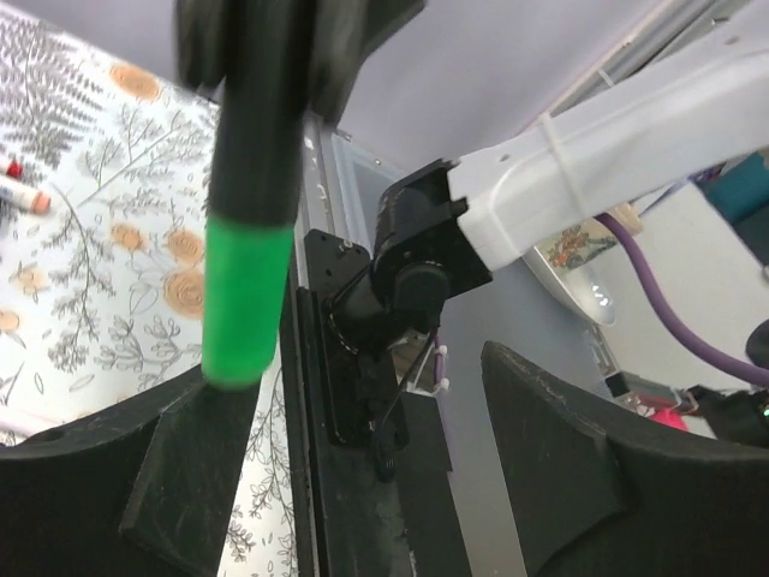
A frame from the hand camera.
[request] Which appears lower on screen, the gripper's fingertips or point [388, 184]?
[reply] In the image, the gripper's fingertips appear lower than point [388, 184].
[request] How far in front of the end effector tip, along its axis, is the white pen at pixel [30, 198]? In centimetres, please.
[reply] That'd be 13.3 centimetres.
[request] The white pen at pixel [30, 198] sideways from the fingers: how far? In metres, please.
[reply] About 0.201 metres left, I think.
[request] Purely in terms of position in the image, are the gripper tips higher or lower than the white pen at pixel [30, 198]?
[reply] In the image, the gripper tips appear lower than the white pen at pixel [30, 198].
